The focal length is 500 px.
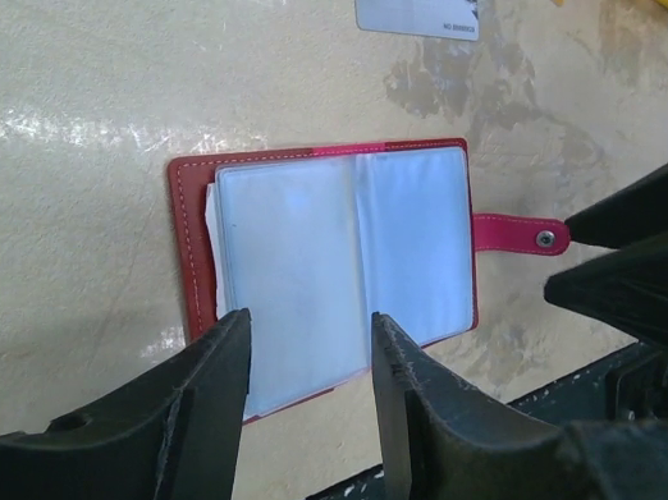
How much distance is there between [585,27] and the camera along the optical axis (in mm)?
331

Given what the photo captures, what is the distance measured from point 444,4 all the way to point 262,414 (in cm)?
21.1

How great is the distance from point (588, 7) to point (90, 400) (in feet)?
1.218

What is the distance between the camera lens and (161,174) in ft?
0.555

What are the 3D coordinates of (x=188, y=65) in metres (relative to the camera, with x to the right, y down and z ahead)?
(-0.050, -0.064, 0.171)

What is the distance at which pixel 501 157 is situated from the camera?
0.285 m

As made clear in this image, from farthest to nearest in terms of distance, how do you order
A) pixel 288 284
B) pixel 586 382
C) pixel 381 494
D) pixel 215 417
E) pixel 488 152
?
pixel 586 382, pixel 488 152, pixel 381 494, pixel 288 284, pixel 215 417

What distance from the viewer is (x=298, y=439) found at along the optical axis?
21.6cm

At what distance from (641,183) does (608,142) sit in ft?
0.428

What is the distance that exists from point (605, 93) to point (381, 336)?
33.0cm

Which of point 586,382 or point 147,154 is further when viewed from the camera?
point 586,382

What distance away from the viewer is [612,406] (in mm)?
392

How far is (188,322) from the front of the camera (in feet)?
0.588

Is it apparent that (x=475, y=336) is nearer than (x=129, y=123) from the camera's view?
No

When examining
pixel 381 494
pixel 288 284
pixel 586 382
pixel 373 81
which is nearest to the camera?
pixel 288 284

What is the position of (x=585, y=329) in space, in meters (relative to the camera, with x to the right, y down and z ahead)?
(0.188, 0.059, 0.370)

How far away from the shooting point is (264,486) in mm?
208

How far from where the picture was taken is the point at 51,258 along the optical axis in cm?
15.2

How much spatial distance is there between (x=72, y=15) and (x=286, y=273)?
110 millimetres

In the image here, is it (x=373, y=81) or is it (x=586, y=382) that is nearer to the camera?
(x=373, y=81)

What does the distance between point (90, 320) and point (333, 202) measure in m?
0.099

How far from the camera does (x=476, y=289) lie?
0.270 m

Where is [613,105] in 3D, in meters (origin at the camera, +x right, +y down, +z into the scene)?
(0.209, -0.108, 0.366)
